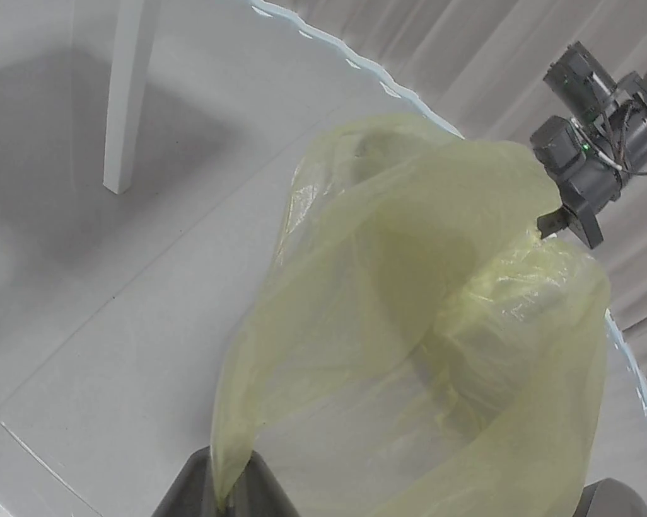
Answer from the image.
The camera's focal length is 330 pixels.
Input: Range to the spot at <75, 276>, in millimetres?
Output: Roughly 261 mm from the viewpoint.
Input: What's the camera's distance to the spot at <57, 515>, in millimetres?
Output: Its depth is about 149 mm.
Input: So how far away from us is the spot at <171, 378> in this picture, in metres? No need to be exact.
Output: Roughly 0.27 m from the viewpoint.
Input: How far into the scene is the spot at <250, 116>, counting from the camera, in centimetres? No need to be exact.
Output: 59 cm, roughly.
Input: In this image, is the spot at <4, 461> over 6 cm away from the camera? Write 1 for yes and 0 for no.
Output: 1
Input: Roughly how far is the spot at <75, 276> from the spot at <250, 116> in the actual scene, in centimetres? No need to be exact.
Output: Approximately 45 cm.
